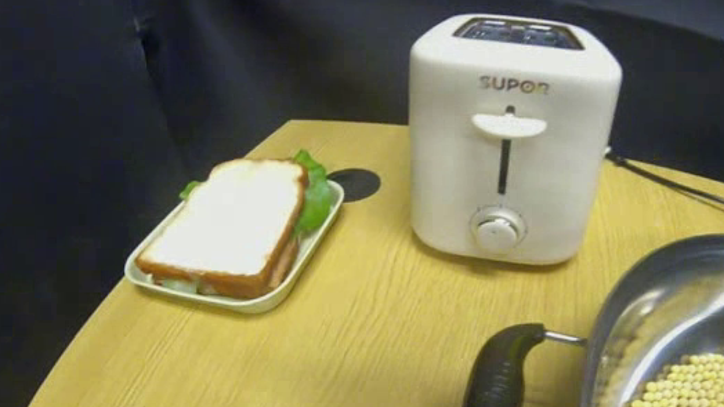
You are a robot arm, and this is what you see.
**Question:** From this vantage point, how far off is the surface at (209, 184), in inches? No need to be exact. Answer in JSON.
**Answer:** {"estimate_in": 13}

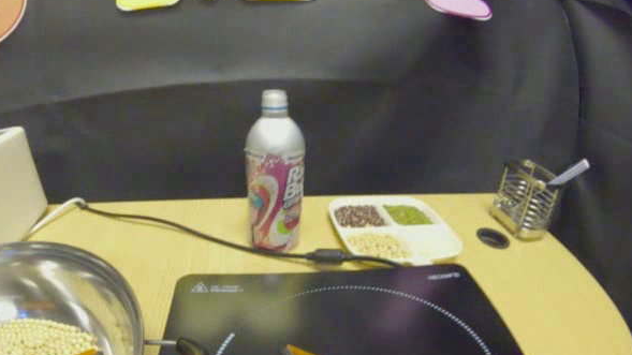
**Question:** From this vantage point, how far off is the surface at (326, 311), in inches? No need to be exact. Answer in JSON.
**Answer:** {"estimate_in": 10}

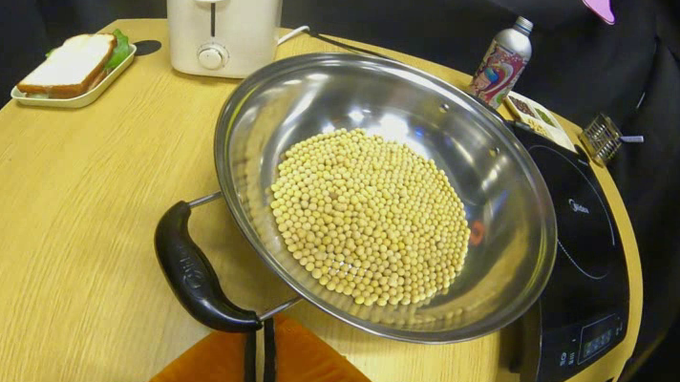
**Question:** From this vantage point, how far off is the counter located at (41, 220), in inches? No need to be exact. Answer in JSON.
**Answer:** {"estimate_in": 6}

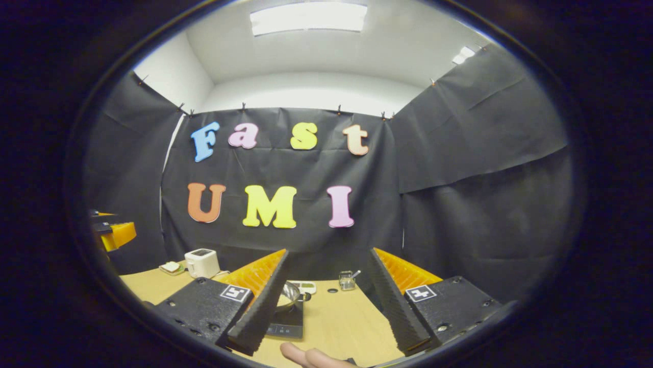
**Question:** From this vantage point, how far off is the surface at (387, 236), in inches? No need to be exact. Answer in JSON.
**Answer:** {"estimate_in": 41}

